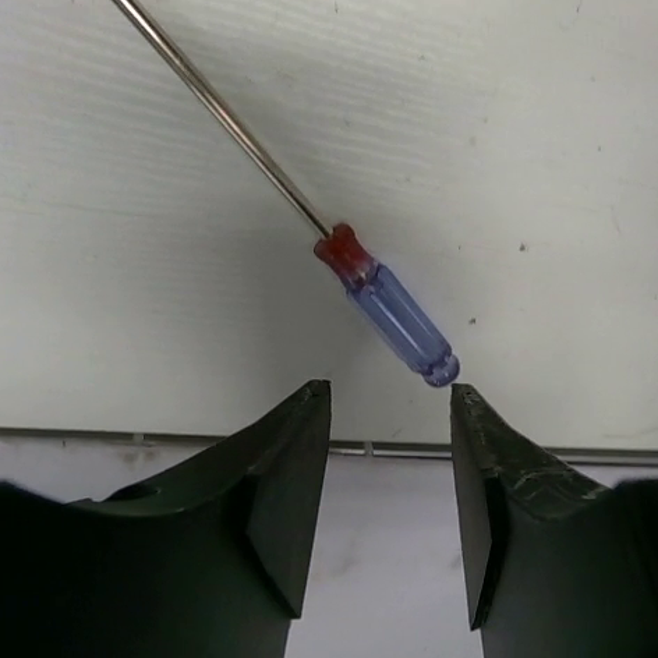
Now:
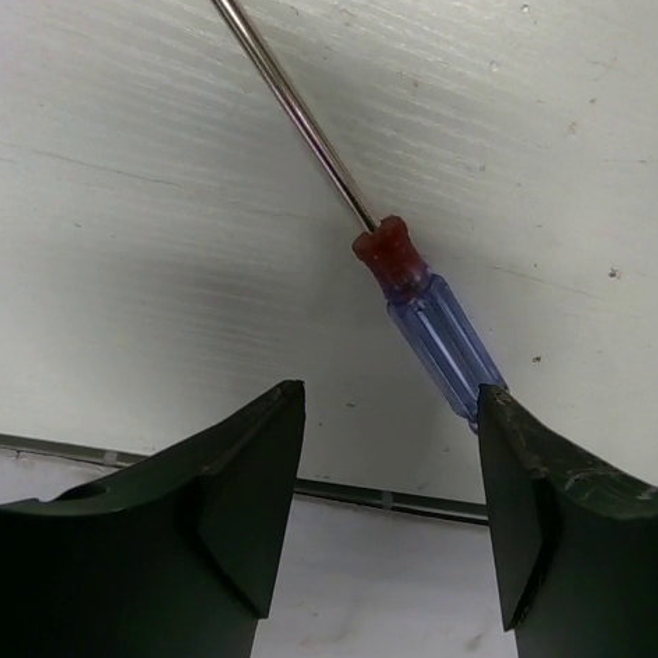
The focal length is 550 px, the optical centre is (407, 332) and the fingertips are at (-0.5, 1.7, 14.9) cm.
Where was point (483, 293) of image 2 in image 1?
[421, 273]
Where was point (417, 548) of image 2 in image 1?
[397, 487]
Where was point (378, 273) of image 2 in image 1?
[336, 269]
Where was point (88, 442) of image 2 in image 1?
[119, 428]
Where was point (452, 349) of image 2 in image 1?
[405, 325]
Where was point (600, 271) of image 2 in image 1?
[512, 247]
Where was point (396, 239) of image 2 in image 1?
[347, 241]
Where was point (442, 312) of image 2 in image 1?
[392, 296]
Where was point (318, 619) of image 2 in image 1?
[325, 553]
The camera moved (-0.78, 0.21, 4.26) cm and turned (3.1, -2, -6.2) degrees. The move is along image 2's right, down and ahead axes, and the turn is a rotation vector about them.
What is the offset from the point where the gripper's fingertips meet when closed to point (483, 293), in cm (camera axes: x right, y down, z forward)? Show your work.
In image 1: (421, 273)
Lens distortion: small
With the camera's turn undone = (421, 273) rotated by (-3.1, 2, 6.2) degrees = (445, 306)
Parallax in x = 445 - 483 = -38 px
Pixels from centre = 445 - 407 = 38 px
Depth = (focal length × move right - pixels from centre × move ahead) / parallax = (550 × (-0.78) - 38 × 4.26) / (-38) = (-429 - 161.88) / (-38) = -590.88 / (-38) = 15.5 cm
Right of the camera = (x - centre x) × depth / focal length = (483 - 407) × 15.5 / 550 = 2.1 cm
Down from the camera = (y - centre y) × depth / focal length = (293 - 332) × 15.5 / 550 = -1.1 cm
Offset = (right, down, depth) - fingertips = (2.1, -1.1, 15.5) - (-0.5, 1.7, 14.9) = (2.6, -2.8, 0.6) cm
Between the fingers? no
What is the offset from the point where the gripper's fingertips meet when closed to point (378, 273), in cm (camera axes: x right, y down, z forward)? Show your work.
In image 1: (336, 269)
Lens distortion: small
With the camera's turn undone = (336, 269) rotated by (-3.1, 2, 6.2) degrees = (361, 293)
Parallax in y = 293 - 273 = 20 px
Pixels from centre = 293 - 332 = -39 px
Depth = (focal length × move down - pixels from centre × move ahead) / parallax = (550 × 0.21 - (-39) × 4.26) / 20 = (115.5 - (-166.14)) / 20 = 281.64 / 20 = 14.1 cm
Right of the camera = (x - centre x) × depth / focal length = (378 - 407) × 14.1 / 550 = -0.7 cm
Down from the camera = (y - centre y) × depth / focal length = (273 - 332) × 14.1 / 550 = -1.5 cm
Offset = (right, down, depth) - fingertips = (-0.7, -1.5, 14.1) - (-0.5, 1.7, 14.9) = (-0.2, -3.2, -0.8) cm
Between the fingers? no
